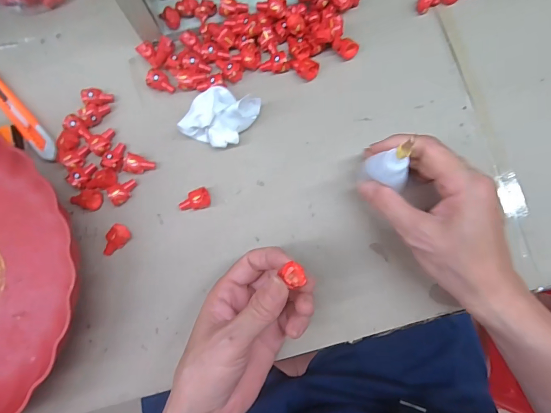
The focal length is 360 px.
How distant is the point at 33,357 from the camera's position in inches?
11.33

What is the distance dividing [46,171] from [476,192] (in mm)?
338

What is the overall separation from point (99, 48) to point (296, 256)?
0.269 meters

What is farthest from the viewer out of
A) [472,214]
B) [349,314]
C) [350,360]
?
[350,360]

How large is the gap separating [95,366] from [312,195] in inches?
8.89

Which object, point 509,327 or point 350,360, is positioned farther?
point 350,360

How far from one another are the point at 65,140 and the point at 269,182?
180 mm

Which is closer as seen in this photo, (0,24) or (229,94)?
(229,94)

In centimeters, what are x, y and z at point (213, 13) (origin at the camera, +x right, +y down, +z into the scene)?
(-5.6, -17.2, 31.8)

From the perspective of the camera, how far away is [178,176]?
12.28 inches

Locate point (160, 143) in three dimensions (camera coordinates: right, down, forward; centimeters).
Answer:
(-10.3, -5.6, 31.8)

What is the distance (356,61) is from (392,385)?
1.101ft

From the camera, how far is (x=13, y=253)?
30.0cm

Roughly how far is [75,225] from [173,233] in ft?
0.286

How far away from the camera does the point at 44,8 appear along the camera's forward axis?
34.0cm

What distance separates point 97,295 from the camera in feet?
0.981

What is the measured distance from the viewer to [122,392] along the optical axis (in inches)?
11.15

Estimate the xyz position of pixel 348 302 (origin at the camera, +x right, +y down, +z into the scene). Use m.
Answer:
(0.059, 0.078, 0.291)

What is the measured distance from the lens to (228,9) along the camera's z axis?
31.1cm

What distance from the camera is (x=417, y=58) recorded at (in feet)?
1.049

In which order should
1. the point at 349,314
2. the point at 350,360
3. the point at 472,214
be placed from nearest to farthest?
1. the point at 472,214
2. the point at 349,314
3. the point at 350,360

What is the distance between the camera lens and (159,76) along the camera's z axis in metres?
0.316

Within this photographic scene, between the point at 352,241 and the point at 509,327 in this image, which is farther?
the point at 352,241
